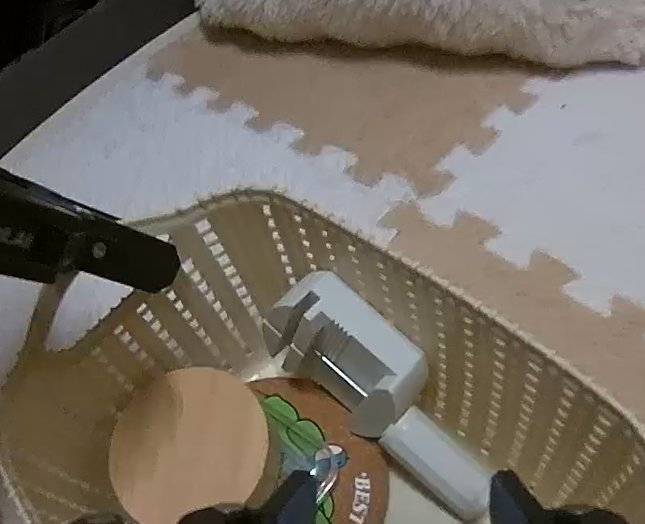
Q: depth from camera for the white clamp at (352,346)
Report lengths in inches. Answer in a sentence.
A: The camera is 8.1 inches from the white clamp at (352,346).
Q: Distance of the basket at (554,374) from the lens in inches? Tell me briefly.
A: 5.8 inches from the camera.
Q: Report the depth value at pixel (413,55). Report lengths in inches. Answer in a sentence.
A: It's roughly 16.0 inches from the lens.
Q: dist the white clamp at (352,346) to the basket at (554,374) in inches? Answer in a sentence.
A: My estimate is 3.1 inches.
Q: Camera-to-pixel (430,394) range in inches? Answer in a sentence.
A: The depth is 8.8 inches.
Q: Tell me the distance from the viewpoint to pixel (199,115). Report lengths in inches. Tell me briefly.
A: Estimated at 16.2 inches.
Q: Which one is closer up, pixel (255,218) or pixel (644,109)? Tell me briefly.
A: Going with pixel (255,218).
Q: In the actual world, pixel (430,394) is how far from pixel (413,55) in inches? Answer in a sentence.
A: My estimate is 10.7 inches.
